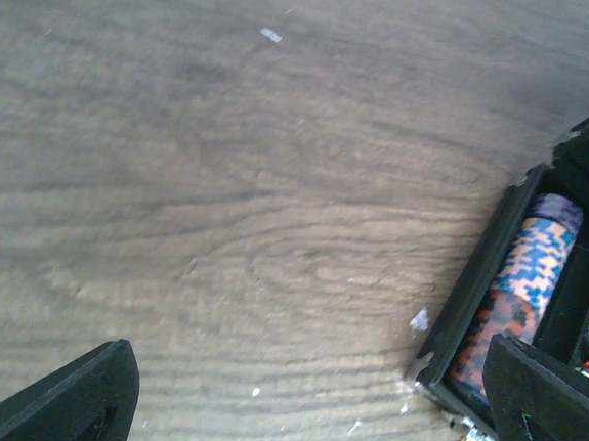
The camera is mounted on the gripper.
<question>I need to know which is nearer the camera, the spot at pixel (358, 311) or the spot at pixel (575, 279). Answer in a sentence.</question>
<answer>That's the spot at pixel (358, 311).</answer>
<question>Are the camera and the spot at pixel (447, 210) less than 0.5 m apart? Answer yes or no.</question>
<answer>yes</answer>
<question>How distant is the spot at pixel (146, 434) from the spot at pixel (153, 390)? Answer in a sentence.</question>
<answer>They're about 0.022 m apart.</answer>
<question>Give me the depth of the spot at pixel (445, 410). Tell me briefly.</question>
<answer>0.253 m or so.</answer>
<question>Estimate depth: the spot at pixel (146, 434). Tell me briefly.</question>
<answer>0.213 m, roughly.</answer>
